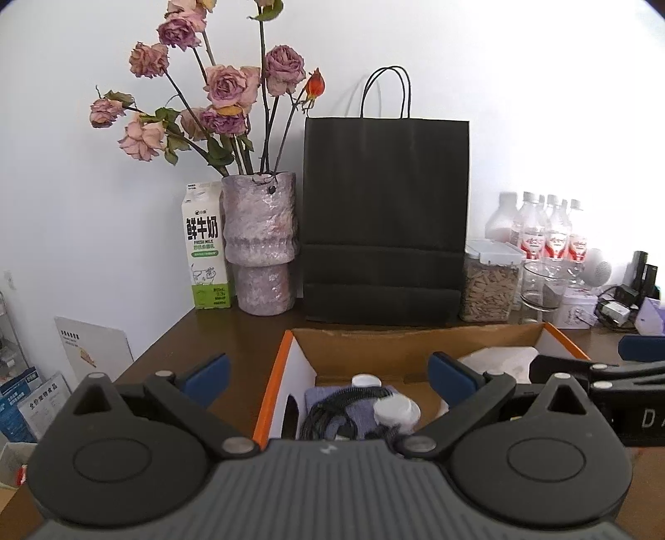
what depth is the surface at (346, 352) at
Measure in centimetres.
34.7
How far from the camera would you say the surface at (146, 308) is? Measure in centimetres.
71.0
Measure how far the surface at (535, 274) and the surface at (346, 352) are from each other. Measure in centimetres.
38.5
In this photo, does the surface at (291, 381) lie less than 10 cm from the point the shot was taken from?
No.
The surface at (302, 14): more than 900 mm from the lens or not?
No.
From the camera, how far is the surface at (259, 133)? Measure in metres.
0.489
